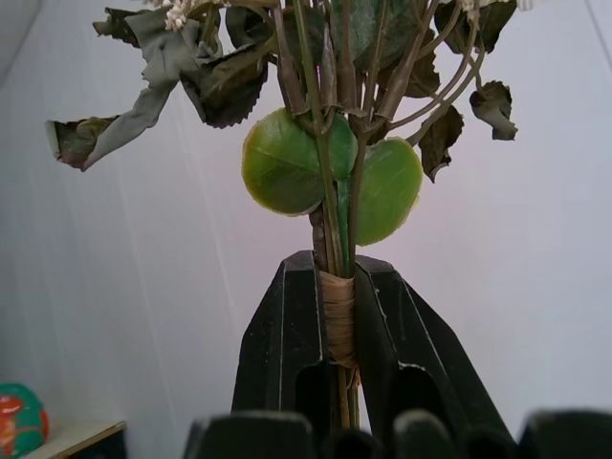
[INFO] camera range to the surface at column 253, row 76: 10 cm
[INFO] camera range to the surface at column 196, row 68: 10 cm
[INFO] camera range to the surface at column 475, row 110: 12 cm
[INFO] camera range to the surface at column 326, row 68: 9 cm
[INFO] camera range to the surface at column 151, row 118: 10 cm
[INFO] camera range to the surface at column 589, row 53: 47 cm
